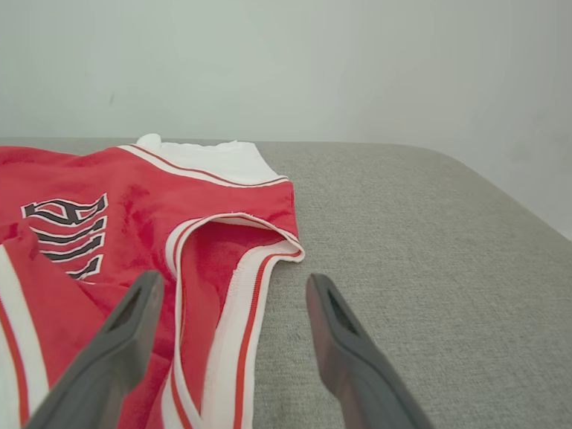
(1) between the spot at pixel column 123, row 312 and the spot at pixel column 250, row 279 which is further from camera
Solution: The spot at pixel column 250, row 279
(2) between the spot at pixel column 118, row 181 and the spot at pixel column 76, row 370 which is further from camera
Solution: The spot at pixel column 118, row 181
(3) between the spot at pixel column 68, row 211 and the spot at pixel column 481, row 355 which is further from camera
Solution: The spot at pixel column 68, row 211
